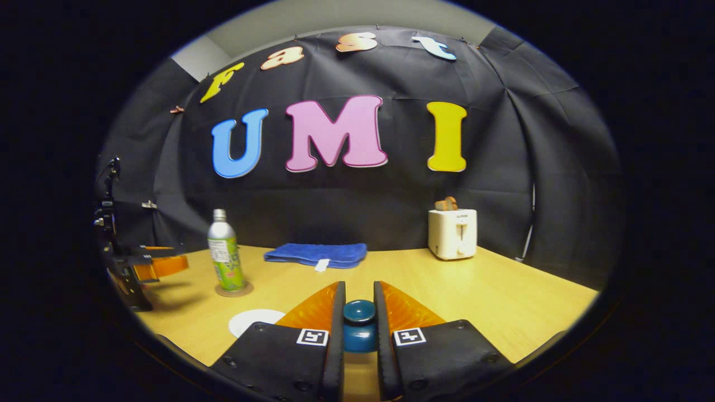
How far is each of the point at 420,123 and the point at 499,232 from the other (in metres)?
0.60

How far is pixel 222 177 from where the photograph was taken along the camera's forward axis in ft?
2.18

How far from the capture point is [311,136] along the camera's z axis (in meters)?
0.62

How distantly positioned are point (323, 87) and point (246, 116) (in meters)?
0.37

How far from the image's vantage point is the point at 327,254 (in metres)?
0.61

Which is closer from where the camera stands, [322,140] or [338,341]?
[338,341]

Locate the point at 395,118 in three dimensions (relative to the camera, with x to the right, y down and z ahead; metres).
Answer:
(0.142, -0.372, 0.590)

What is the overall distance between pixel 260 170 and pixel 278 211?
0.713 feet

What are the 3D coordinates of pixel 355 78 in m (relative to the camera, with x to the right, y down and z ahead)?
(-0.010, -0.597, 0.562)

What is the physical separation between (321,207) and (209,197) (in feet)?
2.06

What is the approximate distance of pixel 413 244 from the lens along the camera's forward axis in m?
0.71

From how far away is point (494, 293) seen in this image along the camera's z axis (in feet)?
0.78

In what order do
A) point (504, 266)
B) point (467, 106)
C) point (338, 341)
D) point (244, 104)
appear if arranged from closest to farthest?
point (338, 341) → point (504, 266) → point (467, 106) → point (244, 104)

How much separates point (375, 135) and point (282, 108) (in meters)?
0.41

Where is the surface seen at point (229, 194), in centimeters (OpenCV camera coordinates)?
(-60.4, -6.1, 68.6)

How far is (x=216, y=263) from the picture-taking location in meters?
0.27

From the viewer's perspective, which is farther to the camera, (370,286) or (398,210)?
(398,210)

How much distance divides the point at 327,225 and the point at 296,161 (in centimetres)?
31.5

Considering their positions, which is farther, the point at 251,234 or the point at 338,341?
the point at 251,234

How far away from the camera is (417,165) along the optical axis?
0.63 metres

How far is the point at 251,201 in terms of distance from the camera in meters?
0.69

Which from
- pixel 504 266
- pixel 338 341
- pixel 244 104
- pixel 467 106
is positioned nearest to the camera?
pixel 338 341

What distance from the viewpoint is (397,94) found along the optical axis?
56.4 centimetres
